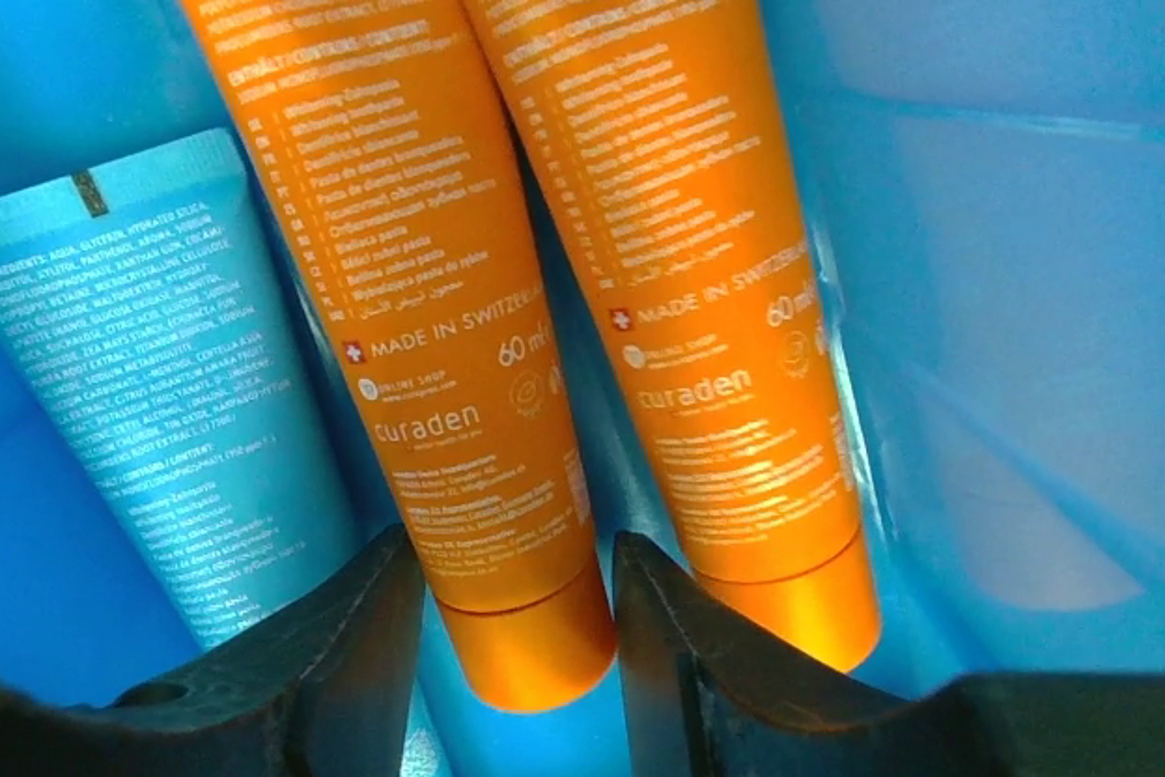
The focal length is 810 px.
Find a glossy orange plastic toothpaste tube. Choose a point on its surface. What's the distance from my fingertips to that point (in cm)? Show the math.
Where the fingertips would meet: pixel (512, 542), depth ≈ 14.9 cm
Glossy orange plastic toothpaste tube: pixel (357, 79), depth ≈ 9.6 cm
Ahead = object depth − fingertip depth = 9.6 − 14.9 = -5.3 cm
Right of the fingertips ≈ -1.7 cm
Down from the fingertips ≈ -6.1 cm
Total distance = √(ahead² + right² + down²) = √((-5.3)² + (-1.7)² + (-6.1)²) = 8.3 cm
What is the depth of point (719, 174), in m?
0.102
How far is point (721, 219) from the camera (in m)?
0.104
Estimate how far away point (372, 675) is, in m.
0.097
